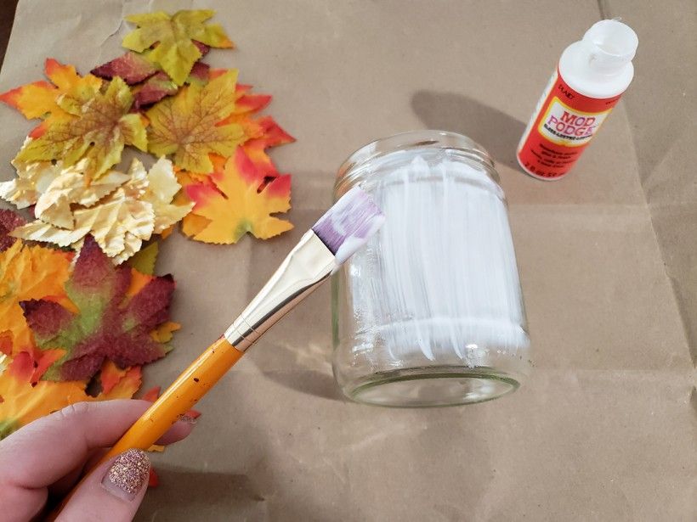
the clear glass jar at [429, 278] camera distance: 32.3 cm
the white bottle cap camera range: 36.7 cm
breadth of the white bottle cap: 2.3 cm
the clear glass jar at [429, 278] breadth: 7.1 cm
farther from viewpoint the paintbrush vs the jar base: The jar base
